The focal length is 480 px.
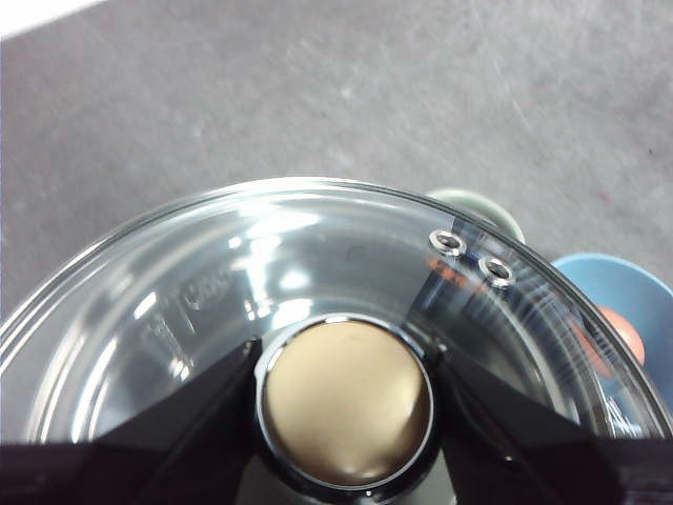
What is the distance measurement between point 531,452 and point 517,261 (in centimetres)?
11.8

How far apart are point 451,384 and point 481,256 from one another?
0.292 ft

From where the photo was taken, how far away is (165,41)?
516 millimetres

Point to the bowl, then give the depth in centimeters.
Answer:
[620,285], 34.5 centimeters

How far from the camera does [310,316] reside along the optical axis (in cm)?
19.7

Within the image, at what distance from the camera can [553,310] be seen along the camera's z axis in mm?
168

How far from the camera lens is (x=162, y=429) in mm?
82

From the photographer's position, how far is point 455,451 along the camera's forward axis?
0.337ft

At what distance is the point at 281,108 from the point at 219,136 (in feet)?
0.225

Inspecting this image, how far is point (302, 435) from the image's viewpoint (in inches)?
3.84

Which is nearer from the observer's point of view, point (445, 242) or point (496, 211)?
point (445, 242)

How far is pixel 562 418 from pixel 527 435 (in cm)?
1.1

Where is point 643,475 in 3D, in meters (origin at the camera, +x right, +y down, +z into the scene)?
(0.033, 0.024, 0.052)

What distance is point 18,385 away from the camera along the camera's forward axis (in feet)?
0.477

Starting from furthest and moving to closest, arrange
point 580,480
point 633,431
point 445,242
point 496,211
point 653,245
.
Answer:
point 653,245 → point 496,211 → point 445,242 → point 633,431 → point 580,480

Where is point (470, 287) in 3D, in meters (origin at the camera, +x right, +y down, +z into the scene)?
(0.048, 0.013, 0.180)

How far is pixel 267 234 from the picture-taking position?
0.191 meters

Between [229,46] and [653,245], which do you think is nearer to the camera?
[653,245]
